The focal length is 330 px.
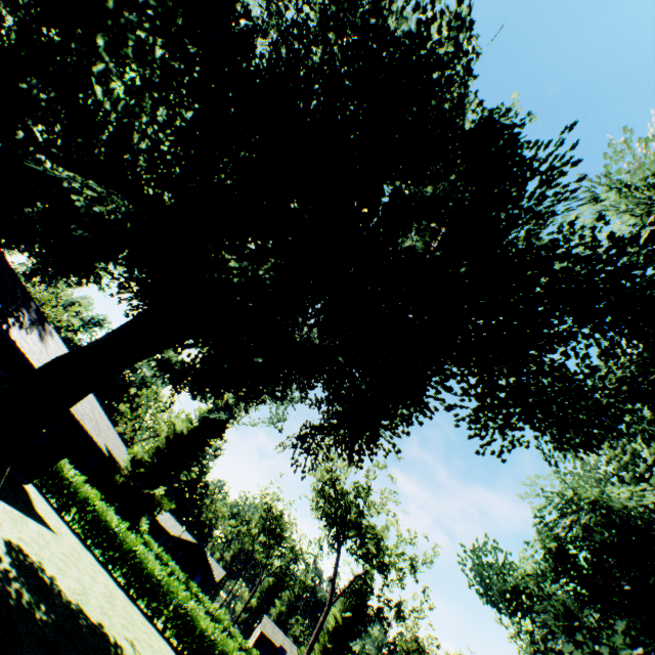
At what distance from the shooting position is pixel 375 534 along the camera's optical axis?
3294 cm

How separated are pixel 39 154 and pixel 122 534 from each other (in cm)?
2110

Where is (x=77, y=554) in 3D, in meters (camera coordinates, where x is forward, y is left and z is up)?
(15.89, 12.14, -11.00)

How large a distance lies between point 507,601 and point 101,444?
26.8 m

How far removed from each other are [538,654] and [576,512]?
14409 mm

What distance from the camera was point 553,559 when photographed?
19.2 metres

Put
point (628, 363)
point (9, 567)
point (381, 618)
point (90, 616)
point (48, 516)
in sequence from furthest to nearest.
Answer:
point (381, 618), point (48, 516), point (628, 363), point (90, 616), point (9, 567)

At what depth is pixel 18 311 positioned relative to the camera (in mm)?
15359

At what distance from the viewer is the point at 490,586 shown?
21016mm

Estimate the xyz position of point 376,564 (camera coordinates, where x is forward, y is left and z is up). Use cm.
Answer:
(3250, -482, -2351)

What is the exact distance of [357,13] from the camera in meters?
11.7

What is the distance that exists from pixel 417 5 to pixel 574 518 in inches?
1057

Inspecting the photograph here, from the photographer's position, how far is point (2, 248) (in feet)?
109

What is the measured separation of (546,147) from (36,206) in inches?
1414

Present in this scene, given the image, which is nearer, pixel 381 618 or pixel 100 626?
pixel 100 626

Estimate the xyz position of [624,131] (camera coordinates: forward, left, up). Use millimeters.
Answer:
(13570, -12319, 8121)

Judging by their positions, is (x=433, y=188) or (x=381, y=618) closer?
(x=433, y=188)

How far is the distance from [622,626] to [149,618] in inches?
914

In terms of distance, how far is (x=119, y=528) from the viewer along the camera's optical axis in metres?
20.3

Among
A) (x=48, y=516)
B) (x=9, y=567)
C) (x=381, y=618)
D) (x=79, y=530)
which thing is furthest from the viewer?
(x=381, y=618)

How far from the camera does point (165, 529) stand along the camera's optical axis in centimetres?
6550

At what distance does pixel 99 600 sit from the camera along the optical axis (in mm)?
13133

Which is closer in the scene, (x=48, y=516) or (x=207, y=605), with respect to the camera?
(x=48, y=516)
